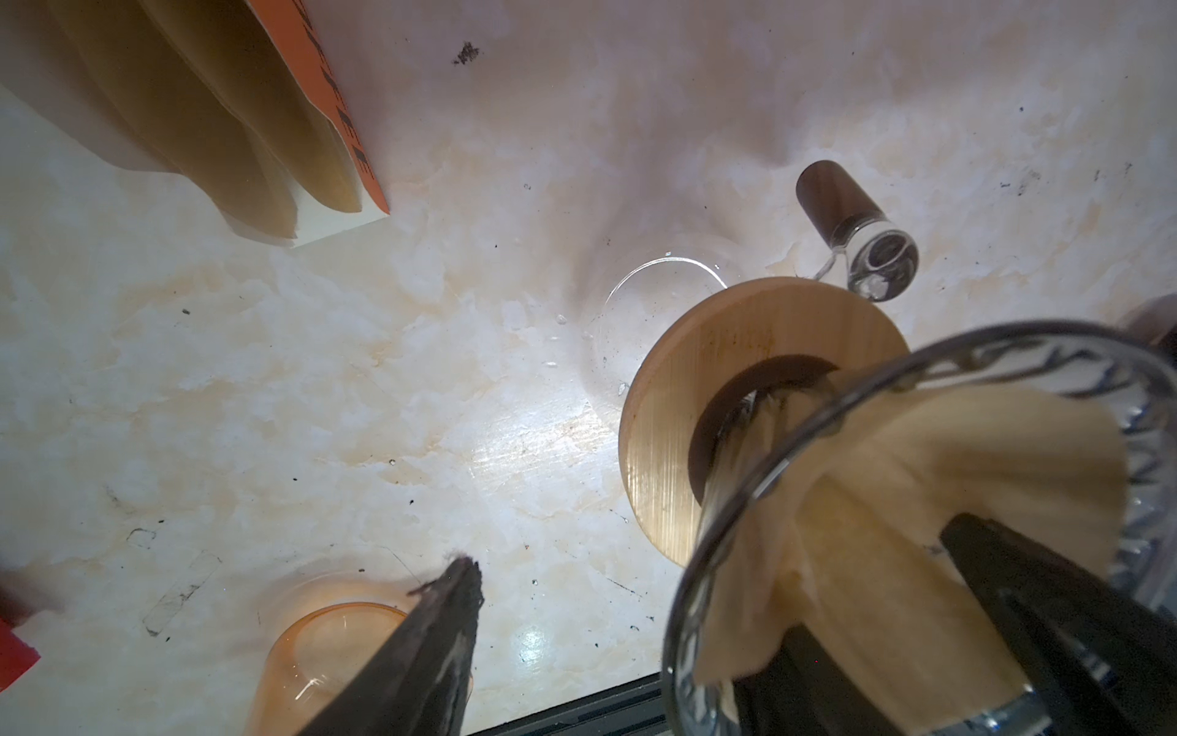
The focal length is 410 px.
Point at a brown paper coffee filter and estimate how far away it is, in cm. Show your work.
Pixel: (165, 103)
Edge pixels: (145, 140), (206, 87)
Span in pixels = √((206 - 145)² + (140 - 87)²) = 81 px
Physical span ≈ 2.3 cm
Depth = focal length × physical span / span in pixels = 410 × 2.3 / 81 = 11.6 cm
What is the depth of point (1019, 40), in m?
0.23
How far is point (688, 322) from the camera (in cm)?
11.9
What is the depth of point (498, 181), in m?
0.21
